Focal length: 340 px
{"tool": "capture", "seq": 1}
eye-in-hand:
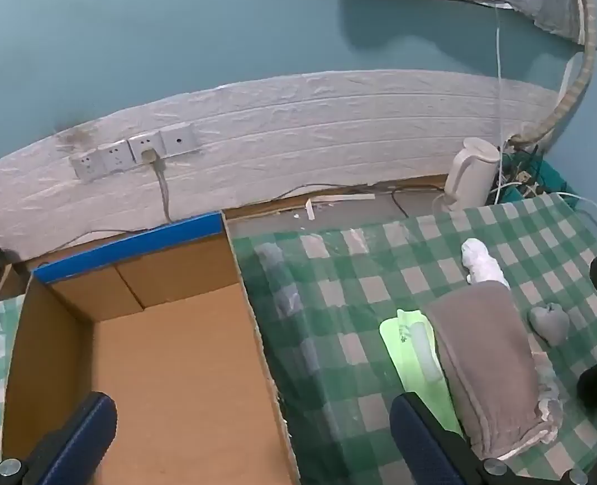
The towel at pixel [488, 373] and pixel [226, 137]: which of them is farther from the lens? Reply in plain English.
That would be pixel [226, 137].

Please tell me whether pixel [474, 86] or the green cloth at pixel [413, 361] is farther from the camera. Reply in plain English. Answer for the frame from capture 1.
That would be pixel [474, 86].

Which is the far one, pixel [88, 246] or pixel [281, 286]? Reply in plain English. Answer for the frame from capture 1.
That's pixel [88, 246].

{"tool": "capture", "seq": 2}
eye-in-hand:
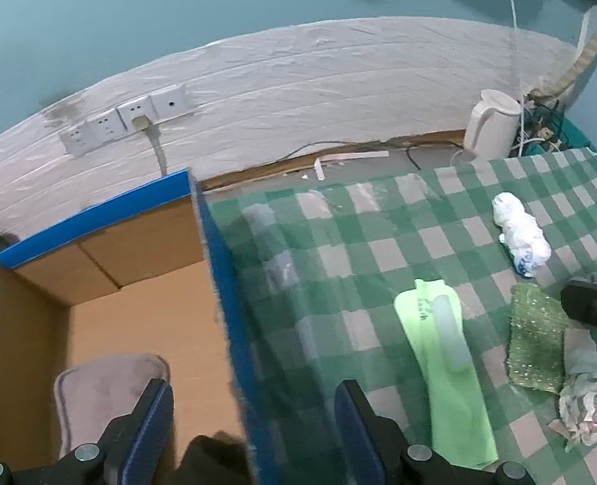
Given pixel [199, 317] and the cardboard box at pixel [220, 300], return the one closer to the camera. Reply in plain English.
It looks like the cardboard box at pixel [220, 300] is nearer.

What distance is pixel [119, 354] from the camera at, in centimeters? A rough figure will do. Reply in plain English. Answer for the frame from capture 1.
Depth: 34 cm.

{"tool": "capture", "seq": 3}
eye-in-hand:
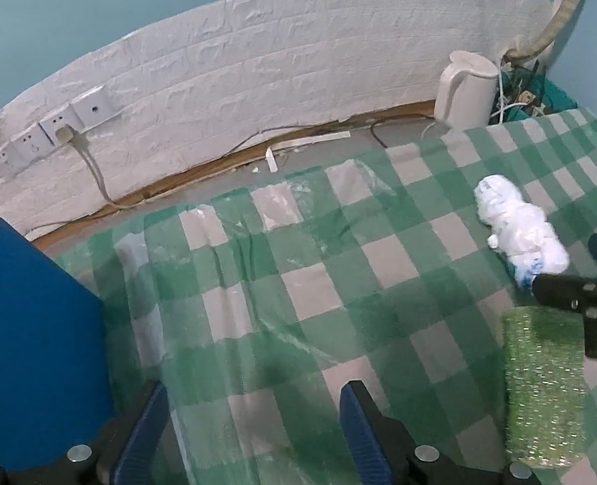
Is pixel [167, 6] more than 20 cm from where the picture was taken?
yes

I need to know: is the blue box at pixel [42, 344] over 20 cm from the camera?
no

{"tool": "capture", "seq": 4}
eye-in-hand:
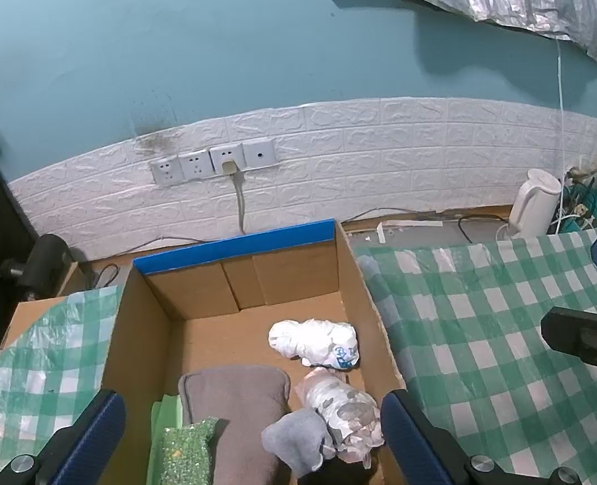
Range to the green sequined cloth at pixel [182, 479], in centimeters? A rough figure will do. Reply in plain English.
The camera is 21 cm from the green sequined cloth at pixel [182, 479].

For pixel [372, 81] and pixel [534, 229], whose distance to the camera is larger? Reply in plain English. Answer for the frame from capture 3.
Pixel [372, 81] is the more distant one.

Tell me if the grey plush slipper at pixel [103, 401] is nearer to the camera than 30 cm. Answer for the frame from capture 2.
yes

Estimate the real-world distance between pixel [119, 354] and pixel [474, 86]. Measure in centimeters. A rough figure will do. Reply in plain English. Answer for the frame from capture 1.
About 112 cm, straight-line.

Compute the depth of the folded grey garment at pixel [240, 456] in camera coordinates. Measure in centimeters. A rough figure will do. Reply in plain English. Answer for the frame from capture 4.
It's about 23 cm away.

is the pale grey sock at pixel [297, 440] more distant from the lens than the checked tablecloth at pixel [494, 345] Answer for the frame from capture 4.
no

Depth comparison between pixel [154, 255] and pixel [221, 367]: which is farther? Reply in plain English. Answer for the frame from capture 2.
Probably pixel [154, 255].

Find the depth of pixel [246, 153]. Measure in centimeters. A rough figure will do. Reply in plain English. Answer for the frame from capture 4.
88 cm or so.

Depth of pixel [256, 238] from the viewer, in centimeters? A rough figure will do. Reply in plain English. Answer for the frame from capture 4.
That's 34 cm.

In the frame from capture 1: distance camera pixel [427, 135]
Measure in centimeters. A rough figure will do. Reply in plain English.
Estimated at 99 cm.

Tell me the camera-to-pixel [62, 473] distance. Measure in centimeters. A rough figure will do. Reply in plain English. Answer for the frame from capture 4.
It's roughly 5 cm from the lens.

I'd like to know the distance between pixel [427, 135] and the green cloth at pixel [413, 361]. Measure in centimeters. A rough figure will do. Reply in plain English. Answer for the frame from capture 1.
Around 86 cm.

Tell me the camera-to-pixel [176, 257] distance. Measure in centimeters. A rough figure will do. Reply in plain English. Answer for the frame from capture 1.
About 34 cm.

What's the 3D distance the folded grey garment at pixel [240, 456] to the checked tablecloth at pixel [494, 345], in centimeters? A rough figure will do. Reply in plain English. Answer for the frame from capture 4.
Around 31 cm, point to point.

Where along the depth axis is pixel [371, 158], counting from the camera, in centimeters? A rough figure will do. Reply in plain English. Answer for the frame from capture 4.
It's 93 cm away.

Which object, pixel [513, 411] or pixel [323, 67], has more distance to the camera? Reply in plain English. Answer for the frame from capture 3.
It would be pixel [323, 67].

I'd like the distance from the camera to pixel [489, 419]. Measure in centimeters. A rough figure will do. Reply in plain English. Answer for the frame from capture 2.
Around 22 cm.

